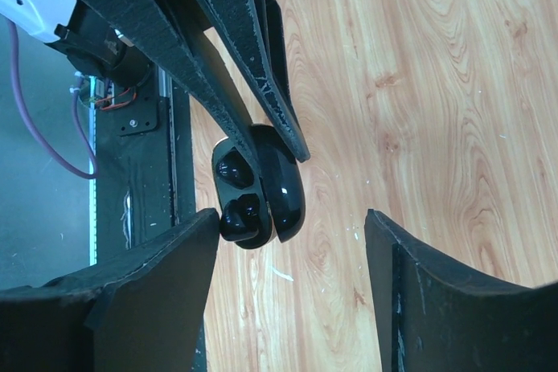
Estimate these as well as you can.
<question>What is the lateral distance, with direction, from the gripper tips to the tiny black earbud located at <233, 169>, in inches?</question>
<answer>1.0 in to the left.</answer>
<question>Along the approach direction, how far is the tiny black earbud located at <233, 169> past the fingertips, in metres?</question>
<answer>~0.020 m.</answer>
